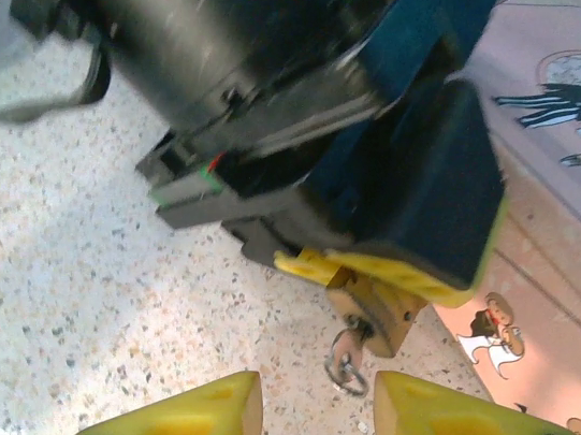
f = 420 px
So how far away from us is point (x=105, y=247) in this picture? 8.4 inches
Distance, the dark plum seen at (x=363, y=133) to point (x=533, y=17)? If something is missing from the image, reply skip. skip
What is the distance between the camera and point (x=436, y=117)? 4.2 inches
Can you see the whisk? no
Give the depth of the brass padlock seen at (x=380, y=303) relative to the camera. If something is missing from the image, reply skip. 4.6 inches
